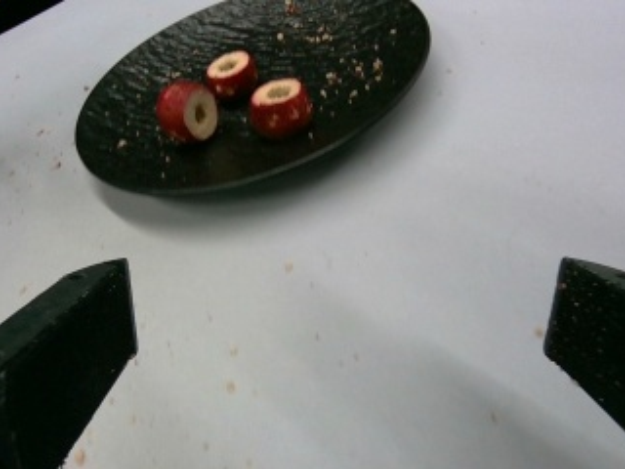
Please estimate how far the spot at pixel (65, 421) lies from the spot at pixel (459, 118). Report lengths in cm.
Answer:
20 centimeters
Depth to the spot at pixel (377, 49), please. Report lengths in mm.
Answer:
235 millimeters
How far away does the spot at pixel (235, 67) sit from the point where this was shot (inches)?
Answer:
9 inches
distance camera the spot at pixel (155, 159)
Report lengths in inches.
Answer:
9 inches
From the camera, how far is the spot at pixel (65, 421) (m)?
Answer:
0.07 meters
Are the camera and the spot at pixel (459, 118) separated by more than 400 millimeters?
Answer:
No
